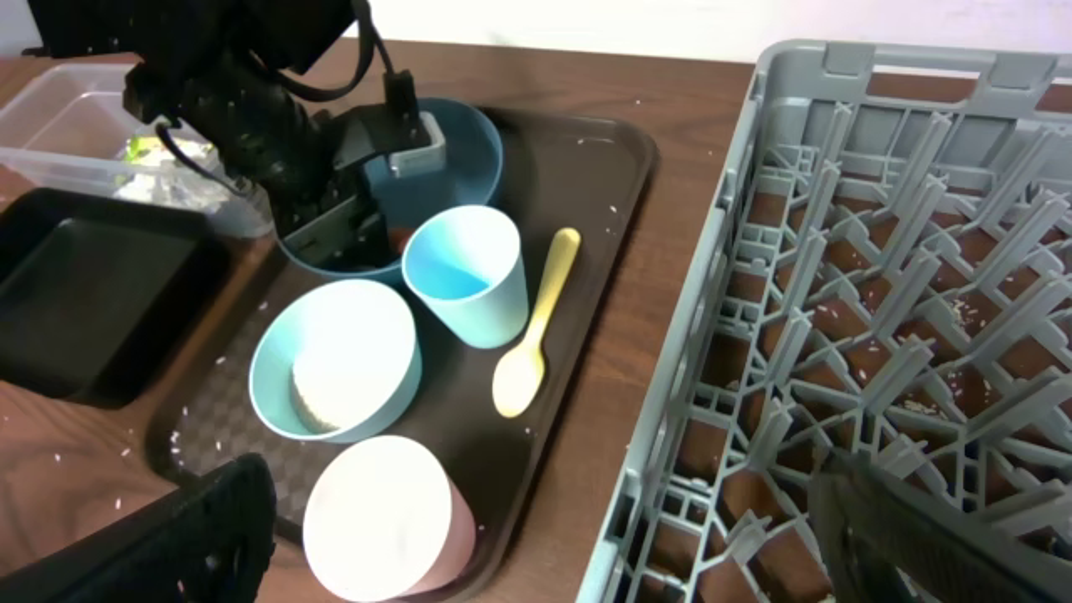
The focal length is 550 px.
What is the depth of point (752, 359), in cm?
34.7
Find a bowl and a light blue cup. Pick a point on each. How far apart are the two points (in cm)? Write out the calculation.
Bowl: pixel (347, 327), depth ≈ 41.2 cm
Light blue cup: pixel (463, 268), depth ≈ 38.9 cm
Difference across the image ≈ 10.0 cm
Depth difference = 41.2 - 38.9 = 2.3 cm
Distance = sqrt(difference across the image^2 + depth difference^2) = sqrt(10.0^2 + 2.3^2) = 10.3 cm
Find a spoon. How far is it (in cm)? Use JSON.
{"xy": [520, 371], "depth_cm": 37.8}
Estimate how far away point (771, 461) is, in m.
0.304
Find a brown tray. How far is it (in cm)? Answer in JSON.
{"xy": [578, 158], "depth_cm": 49.0}
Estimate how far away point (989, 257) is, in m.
0.330
